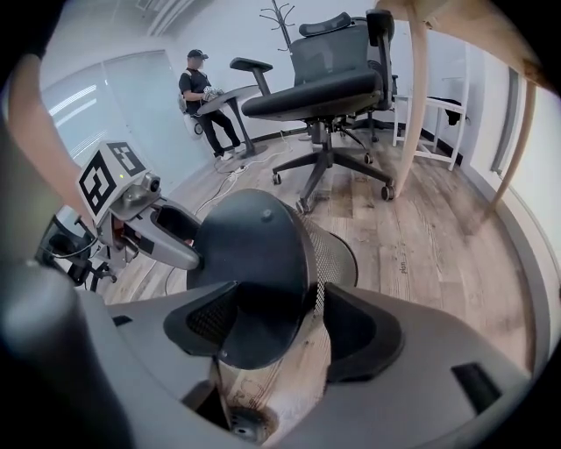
Question: Pixel (338, 107) and pixel (308, 154): how much farther off is the second one?
Answer: 368 mm

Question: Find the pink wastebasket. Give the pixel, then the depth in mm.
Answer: I can't tell, because I don't see any pink wastebasket.

Question: What's the depth to pixel (341, 334)?
Answer: 76 mm

